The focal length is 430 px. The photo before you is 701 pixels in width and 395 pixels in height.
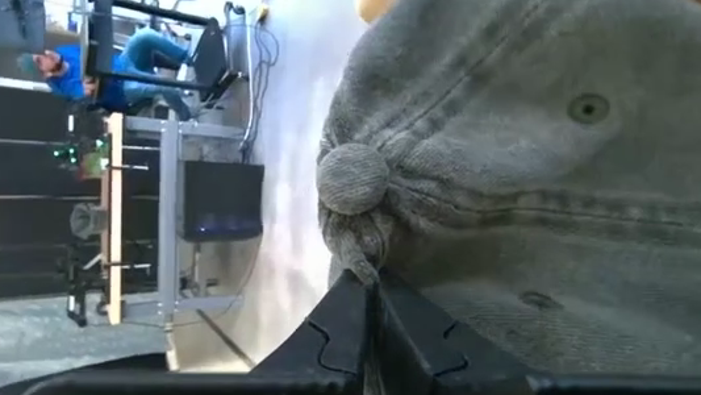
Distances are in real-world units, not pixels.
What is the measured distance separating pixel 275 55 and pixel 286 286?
1.378 meters

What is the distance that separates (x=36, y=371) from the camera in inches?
123.61

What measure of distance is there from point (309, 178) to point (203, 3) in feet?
8.062

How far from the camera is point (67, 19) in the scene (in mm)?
2806

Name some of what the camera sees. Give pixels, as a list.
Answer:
- fabric top button (354,179)

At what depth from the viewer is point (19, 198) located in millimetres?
2963

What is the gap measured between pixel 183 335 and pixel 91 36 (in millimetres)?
2575

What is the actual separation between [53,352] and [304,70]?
3009 millimetres

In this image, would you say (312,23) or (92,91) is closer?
(312,23)

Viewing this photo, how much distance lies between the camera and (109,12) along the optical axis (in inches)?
111.94

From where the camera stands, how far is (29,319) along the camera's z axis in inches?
124.50

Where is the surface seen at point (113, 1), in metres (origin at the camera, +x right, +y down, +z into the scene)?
(-1.628, -1.343, 2.881)

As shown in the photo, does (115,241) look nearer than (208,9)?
Yes

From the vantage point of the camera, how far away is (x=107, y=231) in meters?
2.501

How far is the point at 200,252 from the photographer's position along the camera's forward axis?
2929 mm

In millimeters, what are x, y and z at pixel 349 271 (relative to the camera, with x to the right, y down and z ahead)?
(0, 17, 99)

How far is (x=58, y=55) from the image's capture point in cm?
287.3

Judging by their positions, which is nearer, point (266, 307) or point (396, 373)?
point (396, 373)
